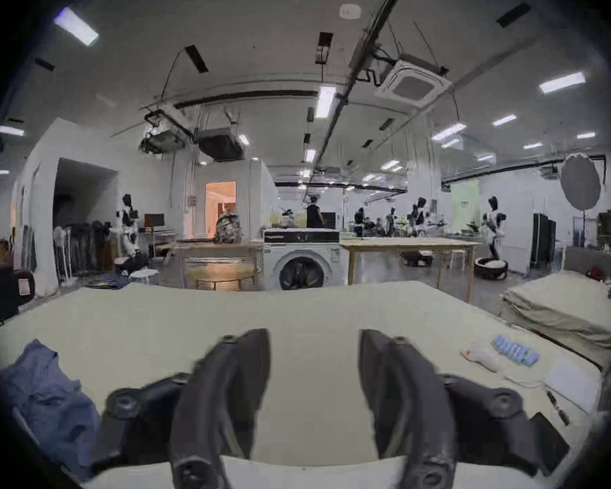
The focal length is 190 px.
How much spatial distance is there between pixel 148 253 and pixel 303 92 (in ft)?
18.48

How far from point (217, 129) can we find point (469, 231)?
276.69 inches

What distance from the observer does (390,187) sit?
7901 mm

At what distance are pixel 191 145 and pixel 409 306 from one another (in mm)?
7139

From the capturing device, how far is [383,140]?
782.8cm

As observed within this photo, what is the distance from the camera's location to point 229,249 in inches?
58.59

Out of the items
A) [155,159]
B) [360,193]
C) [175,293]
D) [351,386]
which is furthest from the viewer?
[360,193]

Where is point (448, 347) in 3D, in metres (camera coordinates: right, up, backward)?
(0.398, -0.289, -0.390)

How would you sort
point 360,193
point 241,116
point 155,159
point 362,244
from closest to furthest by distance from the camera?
point 362,244, point 155,159, point 241,116, point 360,193

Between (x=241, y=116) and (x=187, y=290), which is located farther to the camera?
(x=241, y=116)

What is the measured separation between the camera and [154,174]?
178.10 inches

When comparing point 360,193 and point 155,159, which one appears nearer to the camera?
point 155,159

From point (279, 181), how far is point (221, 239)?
25.158 ft

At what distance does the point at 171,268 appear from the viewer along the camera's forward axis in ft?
12.38

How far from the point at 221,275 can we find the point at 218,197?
6.01 metres

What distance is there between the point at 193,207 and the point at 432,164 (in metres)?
8.54

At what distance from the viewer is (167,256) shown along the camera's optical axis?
3.80m

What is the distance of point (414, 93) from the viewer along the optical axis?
235.4 centimetres

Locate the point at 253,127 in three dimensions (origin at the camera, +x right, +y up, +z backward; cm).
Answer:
(-225.1, 496.0, -706.7)

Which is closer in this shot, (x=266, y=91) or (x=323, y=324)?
(x=323, y=324)

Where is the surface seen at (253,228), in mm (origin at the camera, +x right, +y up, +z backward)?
(-1721, 534, -6306)

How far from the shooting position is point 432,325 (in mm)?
523

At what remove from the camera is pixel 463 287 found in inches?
91.30
